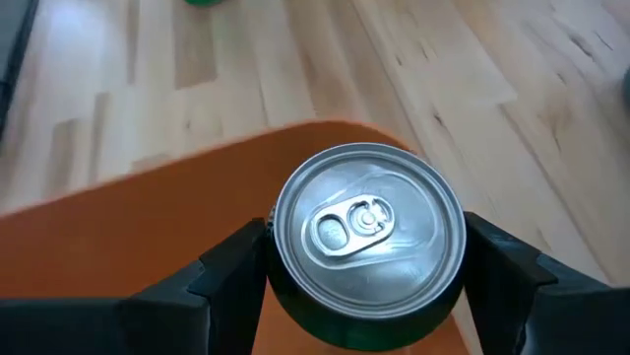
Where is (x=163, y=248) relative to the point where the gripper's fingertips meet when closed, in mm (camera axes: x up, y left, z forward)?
(-19, 96, 66)

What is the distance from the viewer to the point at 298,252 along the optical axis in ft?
0.28

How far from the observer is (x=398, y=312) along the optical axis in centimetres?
7.7

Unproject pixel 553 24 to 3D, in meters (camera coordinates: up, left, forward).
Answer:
(0.156, -0.235, 0.317)

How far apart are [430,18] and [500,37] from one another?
7.4 centimetres

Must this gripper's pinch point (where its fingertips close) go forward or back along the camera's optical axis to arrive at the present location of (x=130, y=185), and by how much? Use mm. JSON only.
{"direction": "forward", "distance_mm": 39}

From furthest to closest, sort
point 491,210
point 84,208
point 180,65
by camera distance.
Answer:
1. point 180,65
2. point 491,210
3. point 84,208

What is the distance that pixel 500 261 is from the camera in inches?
2.94

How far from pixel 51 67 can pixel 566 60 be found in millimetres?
566

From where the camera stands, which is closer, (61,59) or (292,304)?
(292,304)

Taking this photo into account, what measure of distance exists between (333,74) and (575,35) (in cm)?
23.8

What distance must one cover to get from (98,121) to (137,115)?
0.142 feet

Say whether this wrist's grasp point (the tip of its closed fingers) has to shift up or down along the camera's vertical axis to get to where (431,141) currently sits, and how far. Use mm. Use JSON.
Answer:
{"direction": "up", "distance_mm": 52}

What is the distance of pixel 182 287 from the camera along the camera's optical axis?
61 mm

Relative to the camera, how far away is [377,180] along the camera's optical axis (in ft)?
0.31

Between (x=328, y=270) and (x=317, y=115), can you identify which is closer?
(x=328, y=270)

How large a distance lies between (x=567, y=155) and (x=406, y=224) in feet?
0.81

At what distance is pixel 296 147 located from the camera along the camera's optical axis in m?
0.16

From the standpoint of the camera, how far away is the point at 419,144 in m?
0.28

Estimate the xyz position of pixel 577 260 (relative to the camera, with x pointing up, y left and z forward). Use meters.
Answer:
(-0.057, -0.180, 0.221)

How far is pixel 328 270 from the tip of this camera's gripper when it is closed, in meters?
0.03

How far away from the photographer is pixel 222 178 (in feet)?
0.52

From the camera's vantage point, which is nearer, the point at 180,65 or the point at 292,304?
the point at 292,304

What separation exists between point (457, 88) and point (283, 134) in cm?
21.7

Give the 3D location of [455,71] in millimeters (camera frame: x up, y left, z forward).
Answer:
(104, -131, 306)

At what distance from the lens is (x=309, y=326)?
0.286 feet

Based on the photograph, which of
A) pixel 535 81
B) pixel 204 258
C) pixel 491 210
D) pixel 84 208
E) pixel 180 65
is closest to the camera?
pixel 204 258
